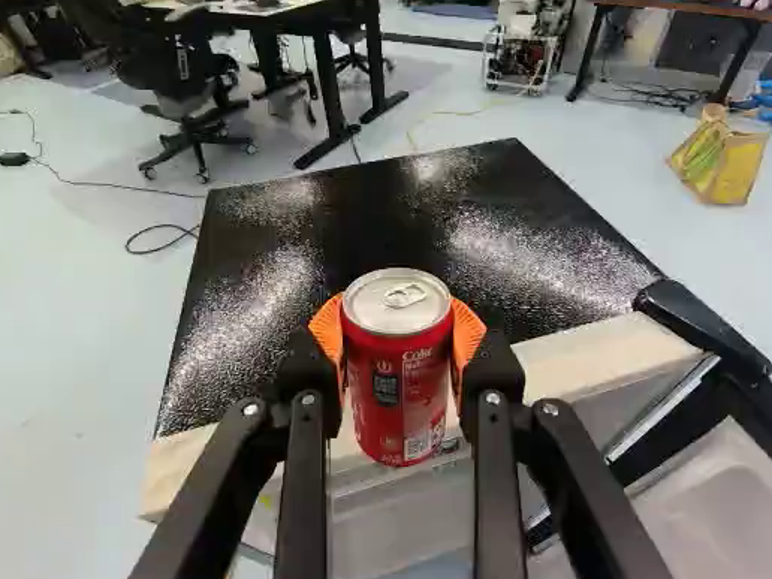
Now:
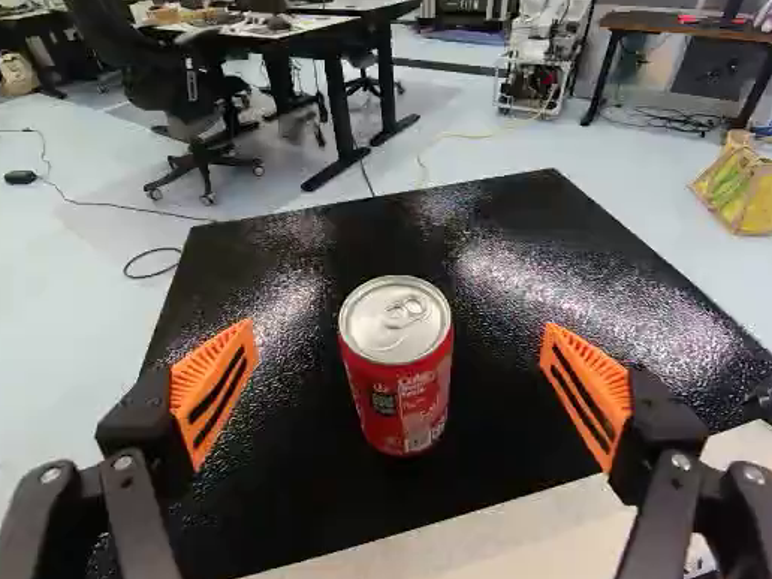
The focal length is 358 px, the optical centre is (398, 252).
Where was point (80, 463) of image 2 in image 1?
[100, 418]
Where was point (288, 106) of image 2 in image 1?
[277, 84]
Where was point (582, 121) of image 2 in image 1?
[568, 97]
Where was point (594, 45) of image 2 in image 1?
[580, 20]
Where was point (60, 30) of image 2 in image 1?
[41, 8]
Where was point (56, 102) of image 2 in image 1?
[41, 82]
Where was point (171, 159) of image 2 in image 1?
[163, 138]
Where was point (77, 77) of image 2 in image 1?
[61, 56]
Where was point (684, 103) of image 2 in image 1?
[667, 78]
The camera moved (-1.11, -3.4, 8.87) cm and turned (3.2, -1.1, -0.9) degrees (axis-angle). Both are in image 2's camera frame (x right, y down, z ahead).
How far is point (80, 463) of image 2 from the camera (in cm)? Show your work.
In image 1: (100, 418)
Lens distortion: too large to triangulate
Depth ≈ 95.4 cm
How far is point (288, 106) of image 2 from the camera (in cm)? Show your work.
In image 1: (277, 84)
Lens distortion: small
With the camera's turn undone = (277, 84) rotated by (-3.2, 1.1, 0.9) degrees = (290, 107)
Parallax in x = 290 − 288 = 2 px, too small to triangulate
Depth ≈ 305.5 cm
